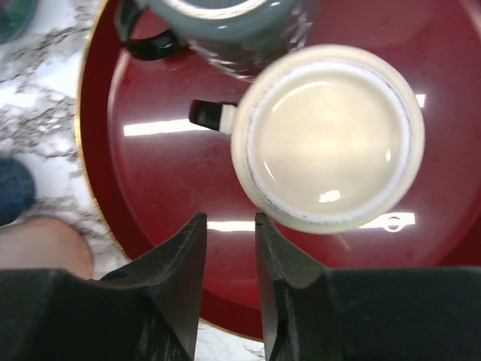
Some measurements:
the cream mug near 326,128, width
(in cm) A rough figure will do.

Close to 9 centimetres.

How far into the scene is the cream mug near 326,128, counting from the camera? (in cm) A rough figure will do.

14 centimetres from the camera.

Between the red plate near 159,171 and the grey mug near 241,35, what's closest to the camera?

The grey mug is in front.

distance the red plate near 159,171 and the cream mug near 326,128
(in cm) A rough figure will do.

My estimate is 14 centimetres.

